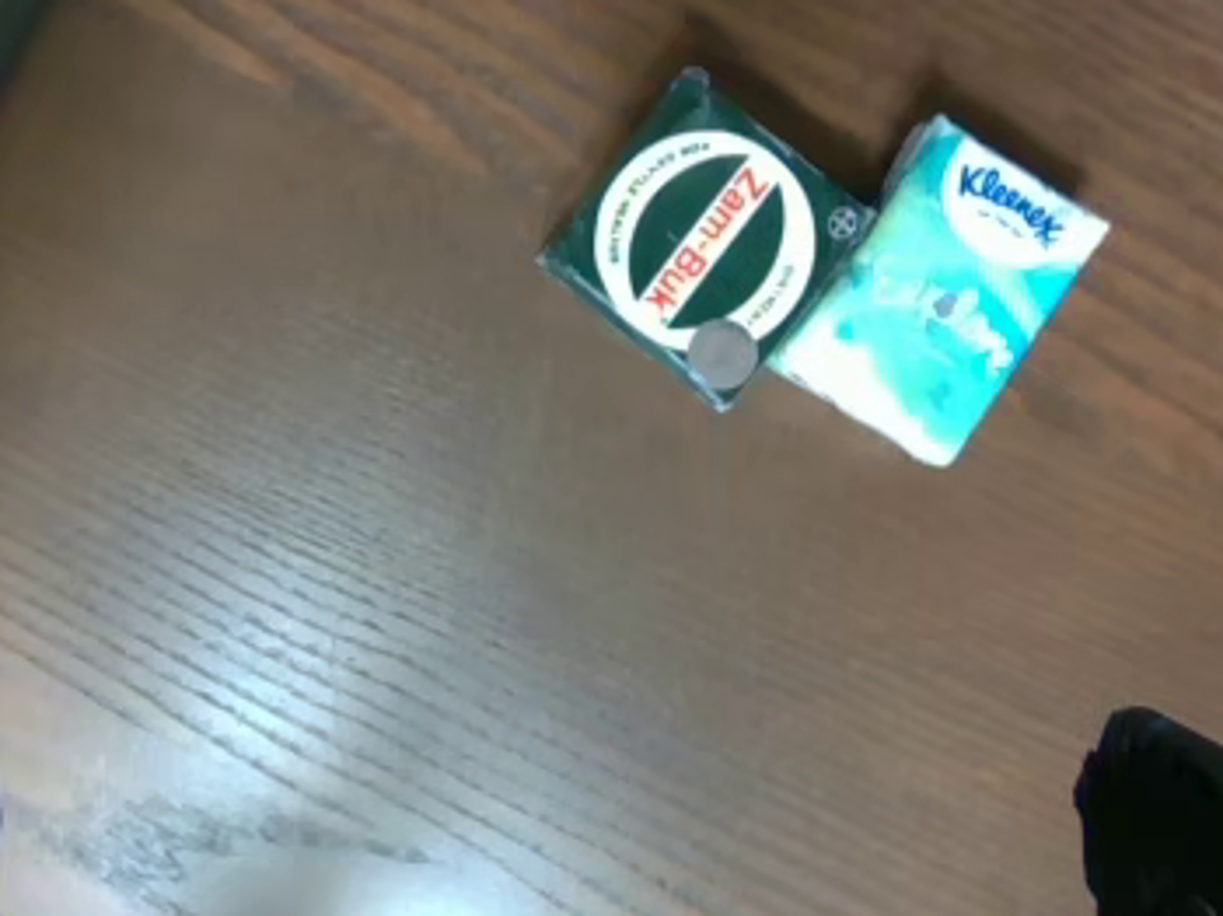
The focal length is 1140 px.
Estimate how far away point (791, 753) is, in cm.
31.8
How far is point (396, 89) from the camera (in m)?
0.309
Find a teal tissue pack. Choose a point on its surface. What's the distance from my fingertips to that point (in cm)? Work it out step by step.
Where the fingertips would meet: at (513, 778), depth ~ 9.5 cm
Teal tissue pack: at (910, 344), depth ~ 28.0 cm
Forward = object depth - fingertip depth = 28.0 - 9.5 = 18.5 cm
Right of the fingertips ~ 9.6 cm
Down from the fingertips ~ -4.2 cm
Straight-line distance = sqrt(forward**2 + right**2 + down**2) = sqrt(18.5**2 + 9.6**2 + (-4.2)**2) = 21.3 cm
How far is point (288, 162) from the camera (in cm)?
31.0
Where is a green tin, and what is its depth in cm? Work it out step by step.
Pixel: (707, 239)
Edges: (630, 332), (782, 145)
Span in the image = sqrt((782 - 630)**2 + (332 - 145)**2) = 241 px
True span ~ 6.0 cm
Distance = focal length * true span / span in the image = 1140 * 6.0 / 241 = 28.4 cm
